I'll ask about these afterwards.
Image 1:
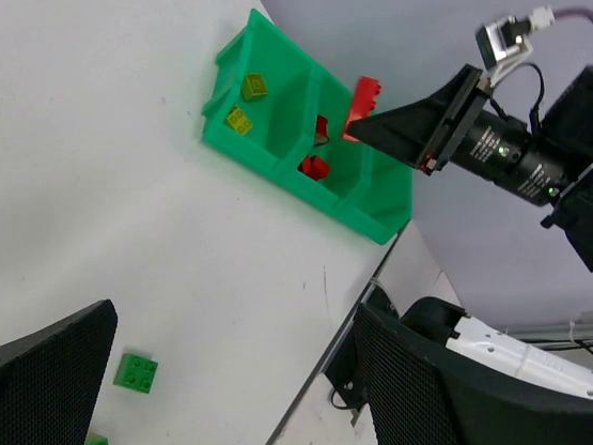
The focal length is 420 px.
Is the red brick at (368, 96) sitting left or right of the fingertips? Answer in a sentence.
To reach the red brick at (368, 96), the hand has to go right.
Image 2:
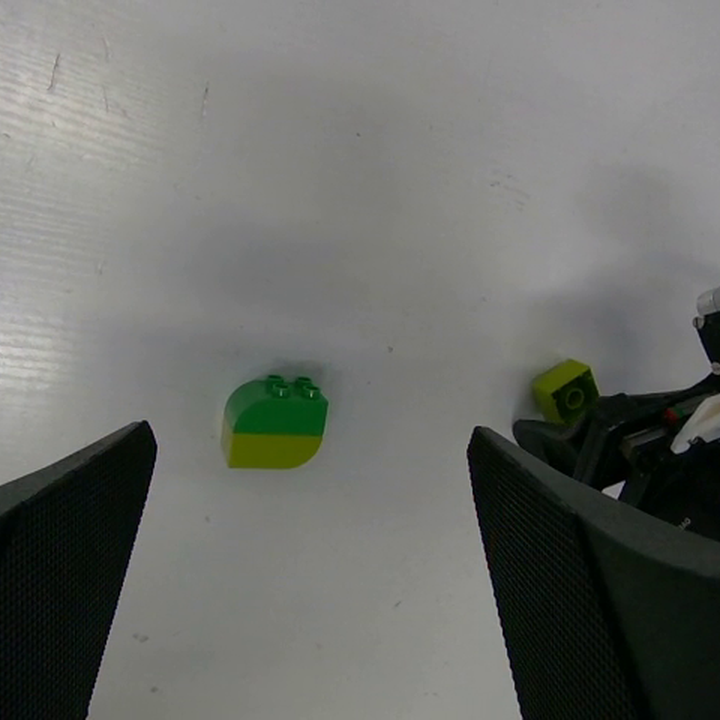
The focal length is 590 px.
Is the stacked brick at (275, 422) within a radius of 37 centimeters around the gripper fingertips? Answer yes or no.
Yes.
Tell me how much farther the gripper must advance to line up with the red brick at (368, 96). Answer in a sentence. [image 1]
Moving straight along its axis, the tool tip reaches the level of the red brick at (368, 96) after 32 centimeters.
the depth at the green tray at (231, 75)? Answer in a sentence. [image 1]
From the lens, the green tray at (231, 75) is about 50 centimeters away.
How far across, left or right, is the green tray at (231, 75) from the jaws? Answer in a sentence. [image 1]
The off-center distance of the green tray at (231, 75) from the gripper centerline is 2 centimeters to the left.
